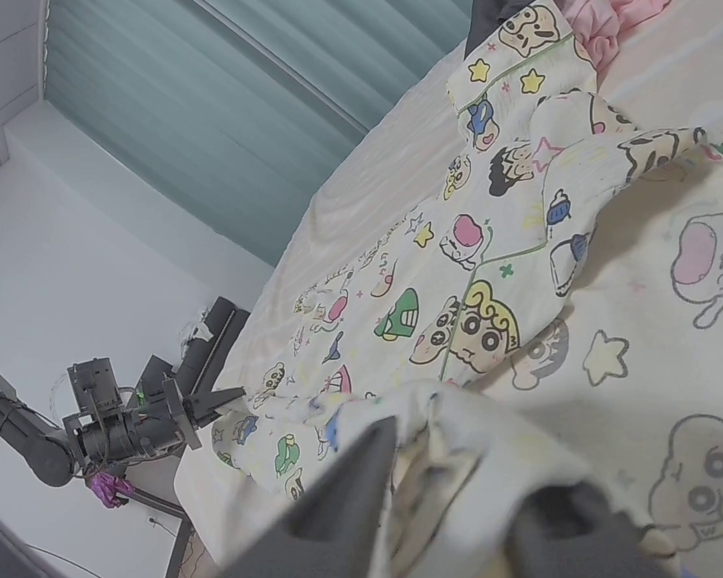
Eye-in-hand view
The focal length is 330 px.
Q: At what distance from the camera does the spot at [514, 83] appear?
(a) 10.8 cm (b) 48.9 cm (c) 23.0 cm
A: c
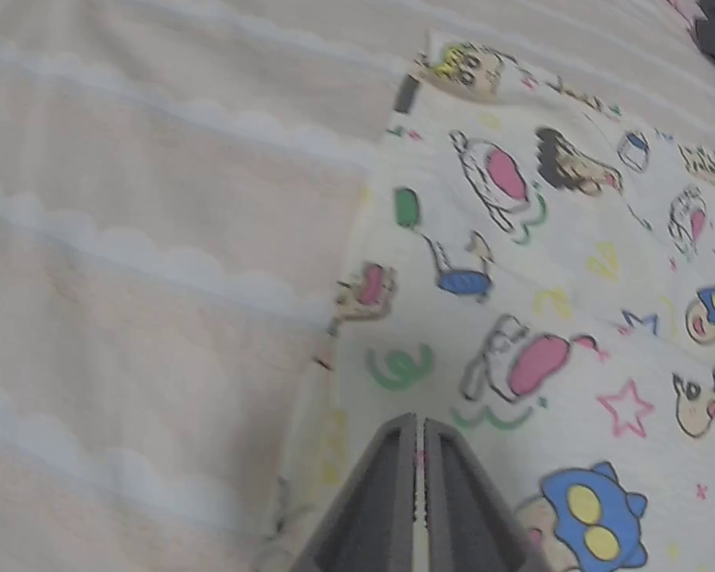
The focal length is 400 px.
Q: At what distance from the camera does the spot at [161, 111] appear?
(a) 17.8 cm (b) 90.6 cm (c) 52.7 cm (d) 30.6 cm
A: a
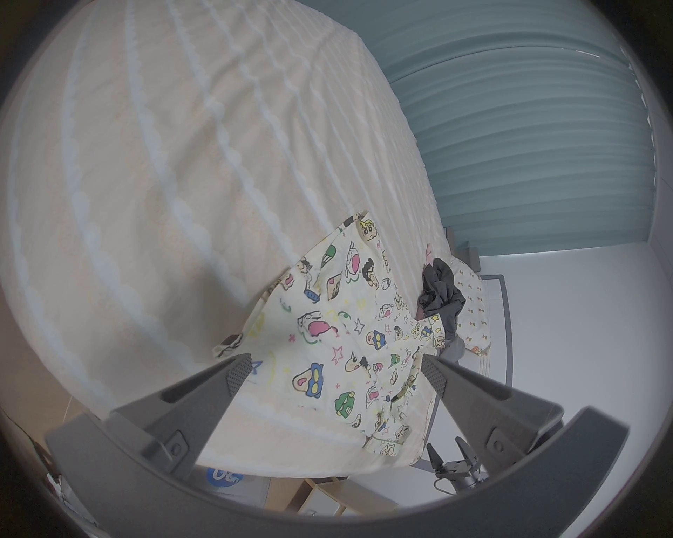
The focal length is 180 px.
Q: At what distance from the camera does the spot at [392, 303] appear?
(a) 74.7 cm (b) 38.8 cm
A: b
